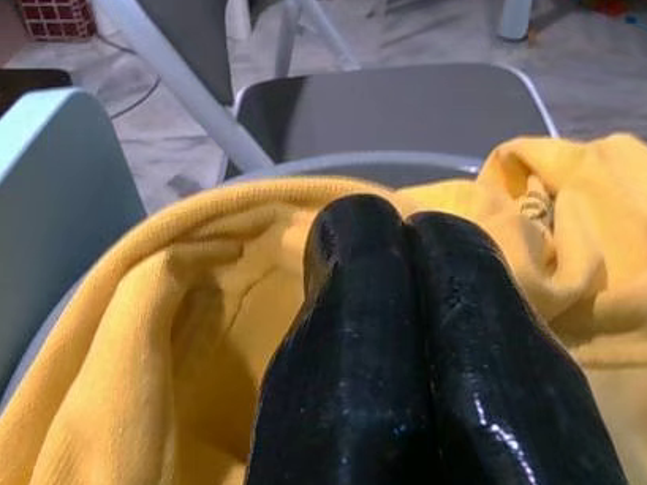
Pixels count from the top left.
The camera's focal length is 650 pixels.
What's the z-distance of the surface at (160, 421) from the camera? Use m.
approximately 0.139 meters
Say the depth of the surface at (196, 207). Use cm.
approximately 16.8 centimeters
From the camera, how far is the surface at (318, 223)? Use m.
approximately 0.099 meters
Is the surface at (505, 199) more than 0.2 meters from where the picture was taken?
yes
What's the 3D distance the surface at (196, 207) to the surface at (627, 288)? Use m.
approximately 0.139 meters
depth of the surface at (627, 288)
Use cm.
approximately 20.4 centimeters
